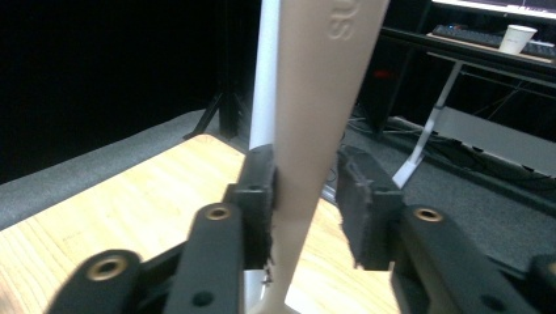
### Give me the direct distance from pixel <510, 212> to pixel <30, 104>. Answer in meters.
2.21 meters.

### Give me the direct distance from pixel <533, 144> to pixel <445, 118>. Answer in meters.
0.37 meters.

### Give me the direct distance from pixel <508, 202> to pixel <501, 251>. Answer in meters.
0.39 meters.

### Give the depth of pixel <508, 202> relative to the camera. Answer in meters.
1.48 meters.

